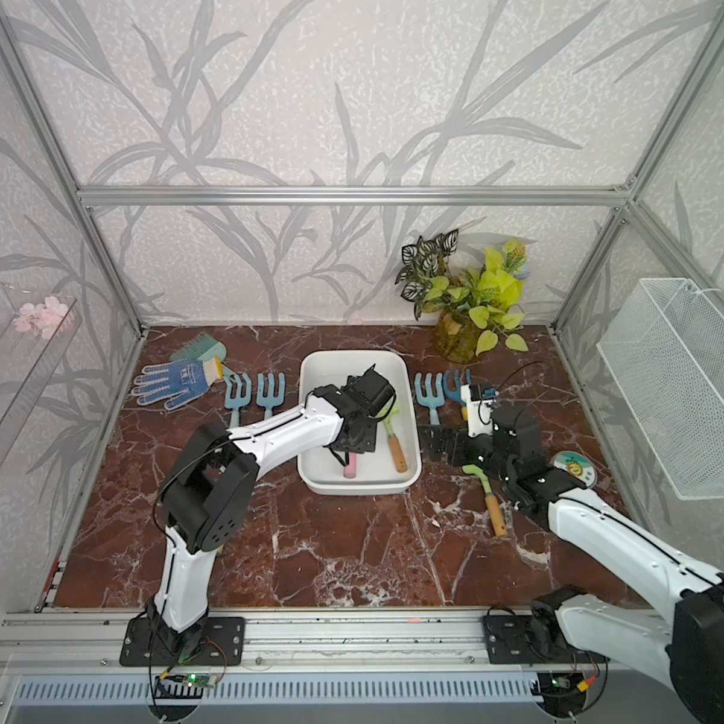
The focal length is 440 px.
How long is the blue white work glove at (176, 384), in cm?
21.1
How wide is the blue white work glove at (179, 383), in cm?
12.4
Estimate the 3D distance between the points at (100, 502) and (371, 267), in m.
0.816
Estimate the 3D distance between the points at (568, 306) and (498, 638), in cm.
84.2
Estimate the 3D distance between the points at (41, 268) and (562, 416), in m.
1.178
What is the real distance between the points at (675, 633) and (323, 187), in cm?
90.3
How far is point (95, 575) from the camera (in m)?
0.822
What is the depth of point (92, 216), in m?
0.991
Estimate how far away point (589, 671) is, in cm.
72.4
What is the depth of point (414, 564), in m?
0.834
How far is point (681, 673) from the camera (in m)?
0.435
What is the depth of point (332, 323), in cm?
124.8
